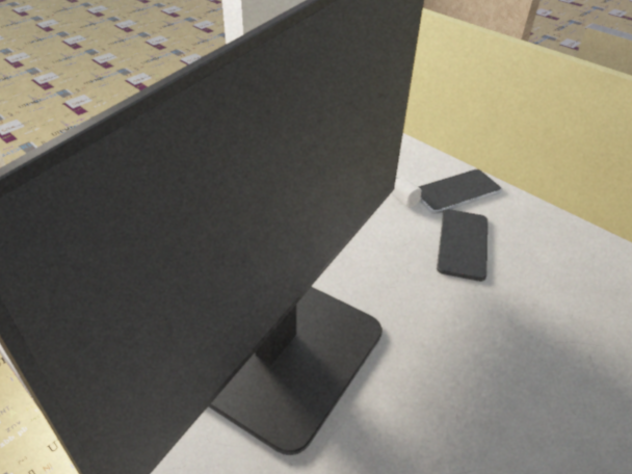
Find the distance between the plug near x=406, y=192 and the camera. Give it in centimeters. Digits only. 88.5
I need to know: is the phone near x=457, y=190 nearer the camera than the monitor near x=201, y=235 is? no
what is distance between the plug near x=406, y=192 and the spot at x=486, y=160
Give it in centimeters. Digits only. 44.1
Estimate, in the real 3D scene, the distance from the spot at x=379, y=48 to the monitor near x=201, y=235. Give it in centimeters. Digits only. 28.6
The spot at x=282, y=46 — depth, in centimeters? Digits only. 40.1
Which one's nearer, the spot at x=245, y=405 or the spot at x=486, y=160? spot at x=245, y=405
